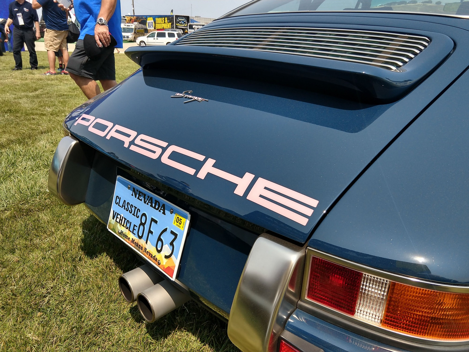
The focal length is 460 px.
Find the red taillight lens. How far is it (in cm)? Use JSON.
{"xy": [334, 285], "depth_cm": 93.7}
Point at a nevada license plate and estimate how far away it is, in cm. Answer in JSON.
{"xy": [148, 225], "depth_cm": 128.4}
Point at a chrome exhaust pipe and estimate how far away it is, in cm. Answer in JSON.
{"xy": [160, 300], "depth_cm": 122.2}
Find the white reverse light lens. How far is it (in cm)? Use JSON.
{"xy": [371, 298], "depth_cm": 90.8}
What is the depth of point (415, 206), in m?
0.899
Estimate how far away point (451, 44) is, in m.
1.122
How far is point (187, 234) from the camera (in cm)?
117.8
